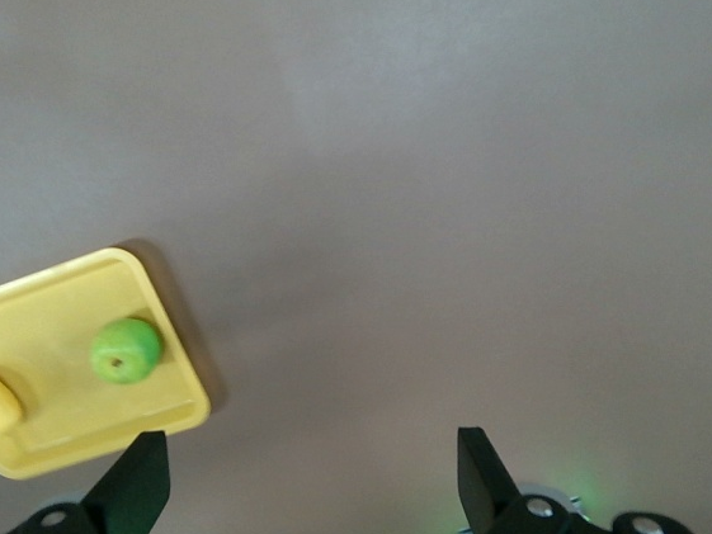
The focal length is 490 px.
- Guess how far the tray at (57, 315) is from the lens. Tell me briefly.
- That's 63.9 centimetres.
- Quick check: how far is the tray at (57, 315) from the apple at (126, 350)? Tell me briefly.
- I'd say 13.4 centimetres.
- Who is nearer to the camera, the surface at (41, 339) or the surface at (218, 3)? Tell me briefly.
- The surface at (218, 3) is nearer the lens.
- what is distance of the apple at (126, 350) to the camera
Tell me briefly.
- Its depth is about 58.6 centimetres.
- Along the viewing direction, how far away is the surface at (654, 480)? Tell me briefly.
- 73.0 centimetres or so.
